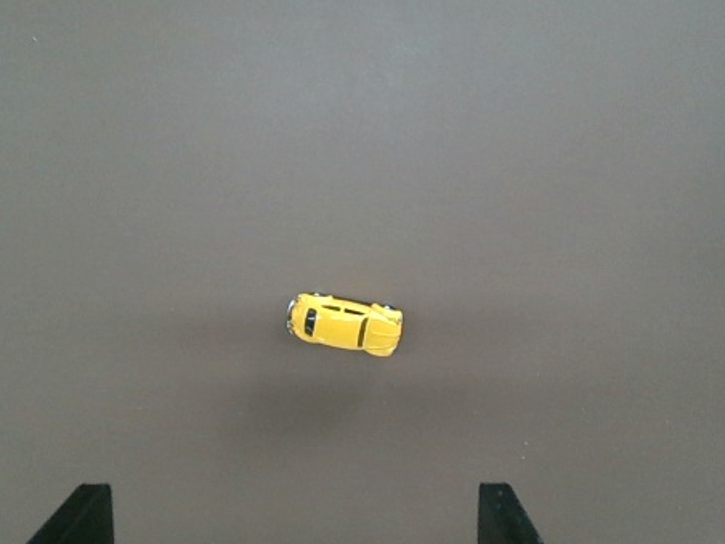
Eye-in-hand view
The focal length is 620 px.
Report the distance the yellow beetle car @ <319, 318> lies ahead of the fingertips along the gripper's heading. Measure in cm. Number only.
Answer:
41.6
